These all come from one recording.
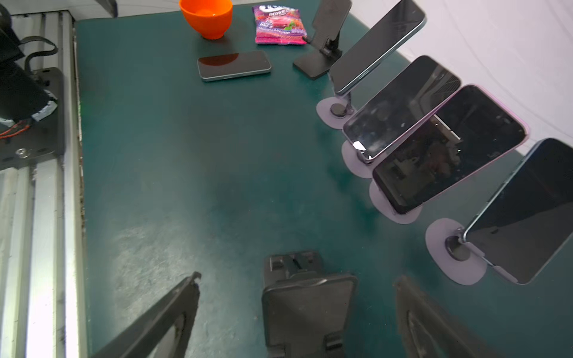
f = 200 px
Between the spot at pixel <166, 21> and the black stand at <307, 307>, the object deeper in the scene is the spot at pixel <166, 21>.
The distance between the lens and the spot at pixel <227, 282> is 23.6 cm.
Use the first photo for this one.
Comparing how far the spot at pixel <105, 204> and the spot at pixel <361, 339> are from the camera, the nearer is the spot at pixel <361, 339>.
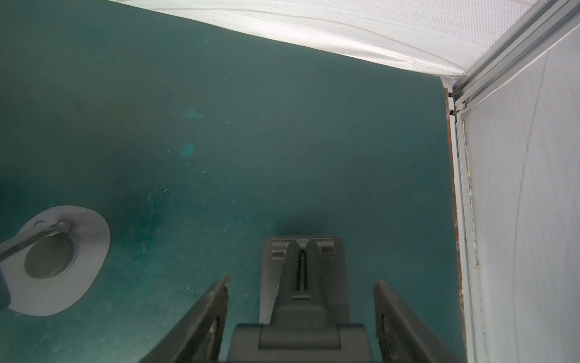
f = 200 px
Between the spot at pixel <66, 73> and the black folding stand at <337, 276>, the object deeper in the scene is the spot at pixel <66, 73>.
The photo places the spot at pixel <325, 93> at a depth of 26.1 cm.
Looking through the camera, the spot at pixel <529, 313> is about 19.1 cm away.
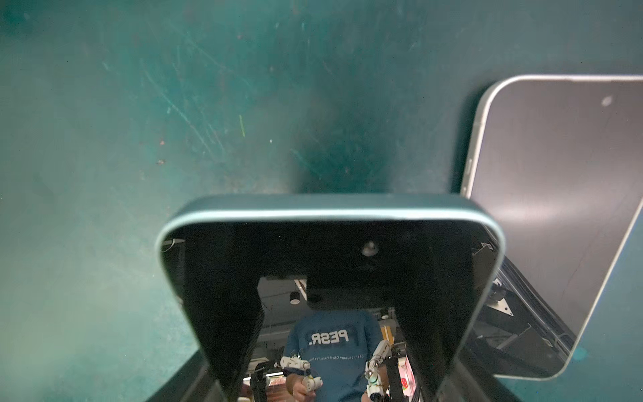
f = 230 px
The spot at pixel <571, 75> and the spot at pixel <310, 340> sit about 14.3 cm from each other.
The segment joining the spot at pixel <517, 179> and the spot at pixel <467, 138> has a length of 2.6 cm.
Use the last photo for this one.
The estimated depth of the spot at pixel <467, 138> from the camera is 10.1 cm.
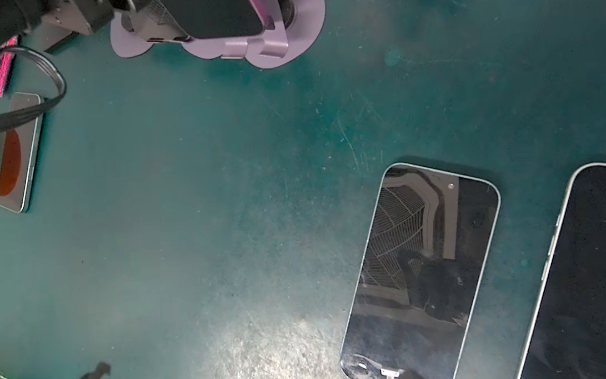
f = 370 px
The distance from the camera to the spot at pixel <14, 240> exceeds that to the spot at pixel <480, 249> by 19.8 cm.
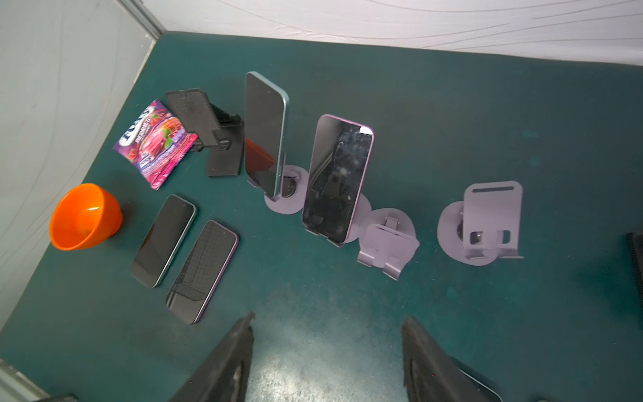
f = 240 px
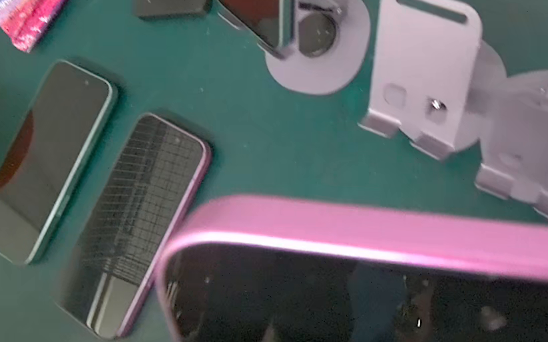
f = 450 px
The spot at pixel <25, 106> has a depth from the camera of 47.5 cm.
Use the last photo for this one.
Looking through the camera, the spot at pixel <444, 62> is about 22.3 cm away.
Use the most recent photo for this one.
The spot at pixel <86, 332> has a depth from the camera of 40.6 cm.
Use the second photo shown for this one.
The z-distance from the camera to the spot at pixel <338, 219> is 21.1 cm.
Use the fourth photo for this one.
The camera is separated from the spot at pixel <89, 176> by 40.5 cm.
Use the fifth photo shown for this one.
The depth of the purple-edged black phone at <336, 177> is 29.2 cm.
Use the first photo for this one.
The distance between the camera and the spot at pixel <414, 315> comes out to 7.8 cm.
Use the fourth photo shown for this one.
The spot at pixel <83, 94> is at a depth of 42.1 cm.
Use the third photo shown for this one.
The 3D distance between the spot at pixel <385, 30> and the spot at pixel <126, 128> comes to 12.8 cm.
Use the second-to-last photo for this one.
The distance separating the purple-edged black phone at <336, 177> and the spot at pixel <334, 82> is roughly 25.4 cm.
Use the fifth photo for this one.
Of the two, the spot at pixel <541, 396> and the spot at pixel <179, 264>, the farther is the spot at pixel <179, 264>.
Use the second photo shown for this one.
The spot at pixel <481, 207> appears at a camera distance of 25.9 cm.
